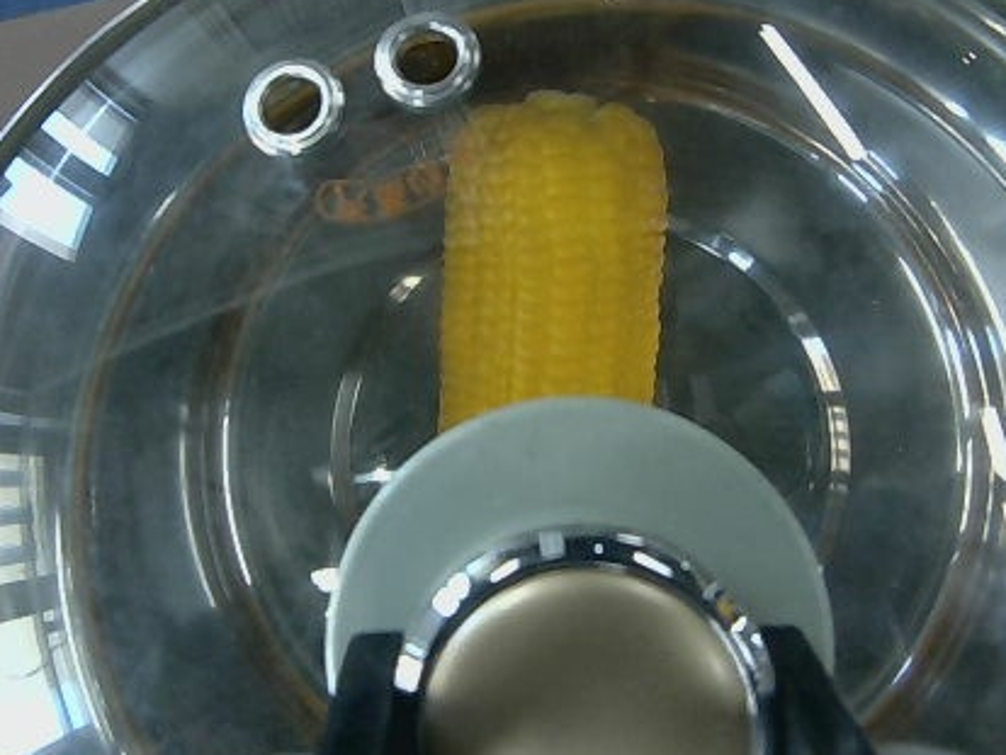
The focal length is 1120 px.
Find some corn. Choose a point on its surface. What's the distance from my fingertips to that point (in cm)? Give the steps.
Where the fingertips would meet: pixel (574, 690), depth: about 16.0 cm
Corn: pixel (557, 197), depth: about 23.4 cm
Ahead = object depth - fingertip depth = 23.4 - 16.0 = 7.4 cm
Right of the fingertips: about 0.1 cm
Down from the fingertips: about -7.5 cm
Total distance = sqrt(ahead^2 + right^2 + down^2) = sqrt(7.4^2 + 0.1^2 + (-7.5)^2) = 10.5 cm
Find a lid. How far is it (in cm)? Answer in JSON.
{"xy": [961, 307], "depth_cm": 23.7}
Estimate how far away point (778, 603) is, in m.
0.155
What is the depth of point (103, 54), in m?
0.197
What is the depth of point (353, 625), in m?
0.156
